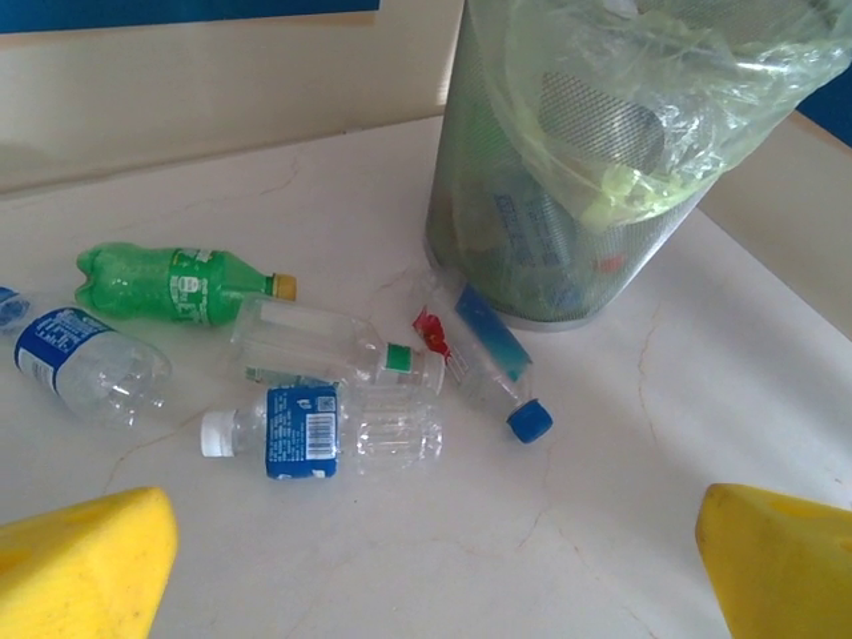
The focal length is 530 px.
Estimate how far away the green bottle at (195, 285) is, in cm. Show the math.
Physical size ≈ 15.6 cm
Endpoints: (85, 277), (296, 294)
Size in the image = √((296 - 85)² + (294 - 277)²) = 212 px
Depth = focal length × physical size / size in the image = 530 × 15.6 / 212 = 39.0 cm
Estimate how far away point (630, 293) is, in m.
0.563
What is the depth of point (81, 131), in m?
0.502
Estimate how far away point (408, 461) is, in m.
0.362
